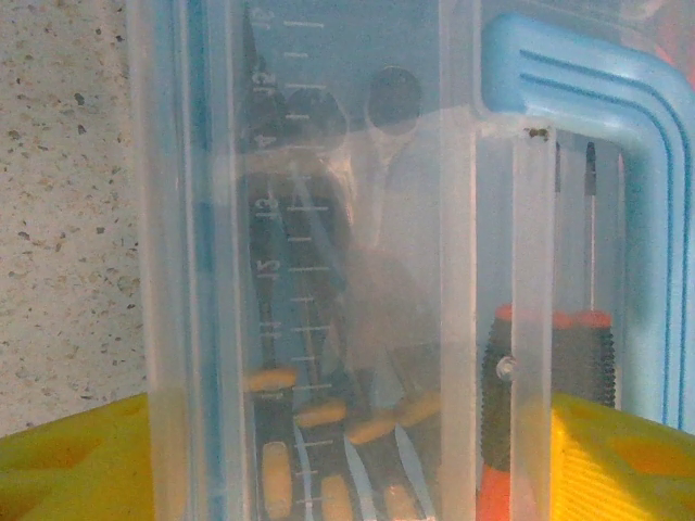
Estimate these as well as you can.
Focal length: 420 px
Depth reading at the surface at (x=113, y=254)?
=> 17.1 centimetres from the camera.
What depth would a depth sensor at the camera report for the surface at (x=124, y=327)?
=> Around 17.4 centimetres.
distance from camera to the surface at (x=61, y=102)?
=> Around 16.2 centimetres.
